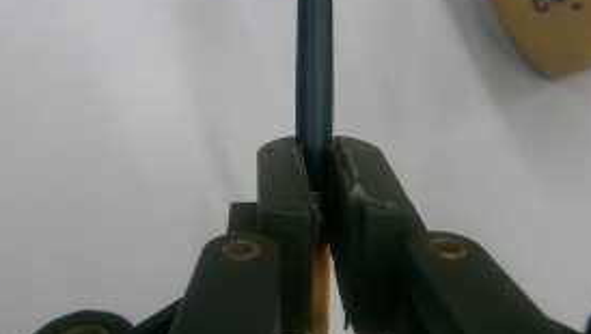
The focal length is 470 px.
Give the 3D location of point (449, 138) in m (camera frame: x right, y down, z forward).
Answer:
(0.061, -0.011, 0.189)

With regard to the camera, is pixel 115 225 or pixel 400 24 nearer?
pixel 115 225

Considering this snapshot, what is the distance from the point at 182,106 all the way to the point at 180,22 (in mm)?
35

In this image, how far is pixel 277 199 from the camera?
0.272 ft

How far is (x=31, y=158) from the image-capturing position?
0.171m

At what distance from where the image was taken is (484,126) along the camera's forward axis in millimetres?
191

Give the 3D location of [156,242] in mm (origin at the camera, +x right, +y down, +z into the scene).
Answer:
(-51, 28, 169)

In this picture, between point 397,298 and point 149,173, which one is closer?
point 397,298

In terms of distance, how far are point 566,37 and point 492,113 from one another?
0.036m

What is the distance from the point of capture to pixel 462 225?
18.2 centimetres

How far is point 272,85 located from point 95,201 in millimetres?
80

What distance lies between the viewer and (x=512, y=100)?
19.5 cm

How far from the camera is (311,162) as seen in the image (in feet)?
0.327

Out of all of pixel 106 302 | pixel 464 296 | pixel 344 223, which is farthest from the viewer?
pixel 106 302

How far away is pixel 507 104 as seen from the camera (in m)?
0.194

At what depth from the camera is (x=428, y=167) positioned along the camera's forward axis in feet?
0.608
